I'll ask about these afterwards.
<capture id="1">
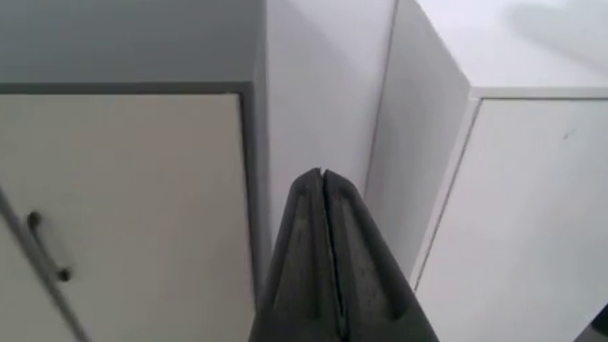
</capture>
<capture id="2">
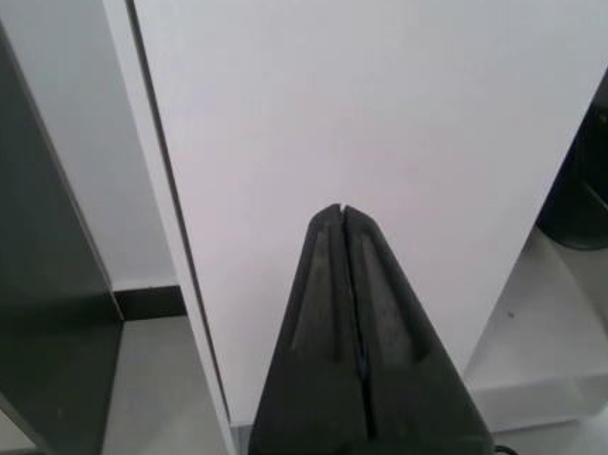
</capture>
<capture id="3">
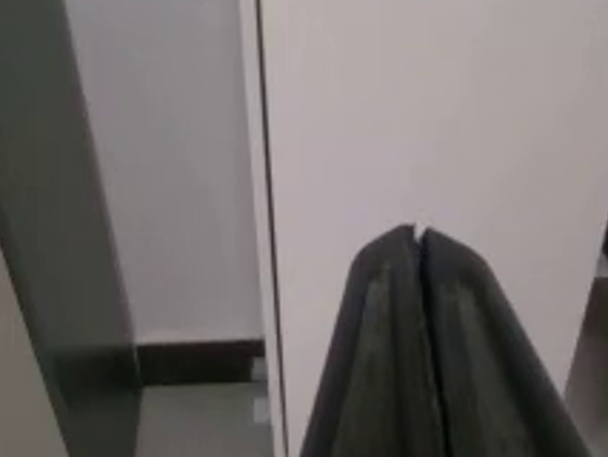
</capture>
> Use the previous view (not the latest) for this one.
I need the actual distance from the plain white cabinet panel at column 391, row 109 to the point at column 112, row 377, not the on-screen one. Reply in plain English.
0.627 meters
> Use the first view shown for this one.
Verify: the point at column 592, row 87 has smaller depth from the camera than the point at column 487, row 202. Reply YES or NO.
YES.
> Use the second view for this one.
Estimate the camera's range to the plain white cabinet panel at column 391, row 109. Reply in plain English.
About 0.280 meters.
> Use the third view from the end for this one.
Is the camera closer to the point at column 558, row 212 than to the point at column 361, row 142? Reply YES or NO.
YES.
